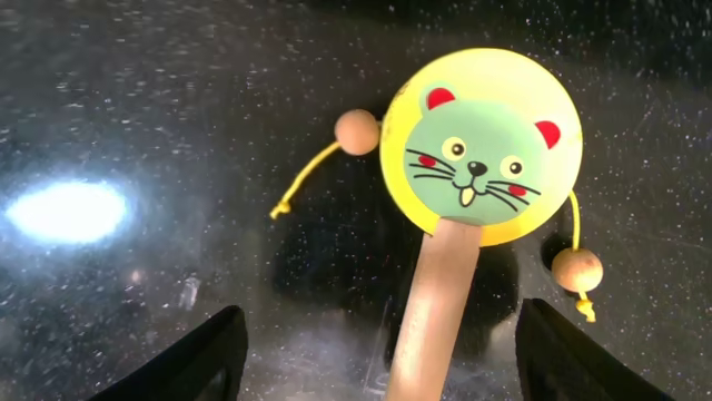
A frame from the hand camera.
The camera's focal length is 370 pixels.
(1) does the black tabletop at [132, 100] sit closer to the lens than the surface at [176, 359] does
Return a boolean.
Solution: False
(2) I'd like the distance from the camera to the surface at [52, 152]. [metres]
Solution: Approximately 0.109 m
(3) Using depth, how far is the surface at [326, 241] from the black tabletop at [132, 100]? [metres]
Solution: Approximately 0.069 m
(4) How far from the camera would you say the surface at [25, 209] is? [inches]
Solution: Approximately 4.5 in
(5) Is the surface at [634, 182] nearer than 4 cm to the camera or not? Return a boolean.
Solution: False
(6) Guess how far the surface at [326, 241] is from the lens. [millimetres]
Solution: Approximately 107 mm
